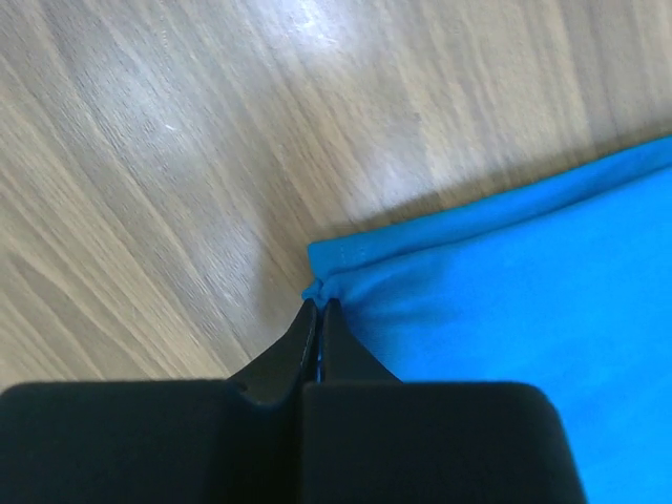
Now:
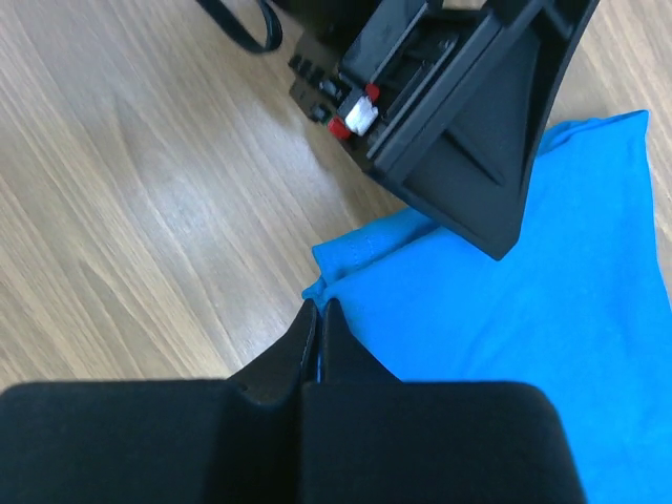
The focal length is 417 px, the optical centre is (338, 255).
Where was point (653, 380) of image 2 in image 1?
out of view
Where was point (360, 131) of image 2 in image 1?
moved
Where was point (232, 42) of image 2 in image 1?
out of view
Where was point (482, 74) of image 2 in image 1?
moved
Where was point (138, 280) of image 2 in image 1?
[108, 284]
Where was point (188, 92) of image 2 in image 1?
out of view
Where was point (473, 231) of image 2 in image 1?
moved
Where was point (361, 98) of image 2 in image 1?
moved
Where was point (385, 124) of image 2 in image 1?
moved
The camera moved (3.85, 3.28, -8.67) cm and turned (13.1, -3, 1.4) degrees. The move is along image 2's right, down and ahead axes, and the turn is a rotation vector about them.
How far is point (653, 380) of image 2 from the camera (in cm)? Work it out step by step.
Same point in image 1: out of view, so can't triangulate
Depth ≈ 23.9 cm
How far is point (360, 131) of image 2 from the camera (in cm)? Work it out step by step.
Same point in image 1: it moved, so can't triangulate
Depth ≈ 12.1 cm
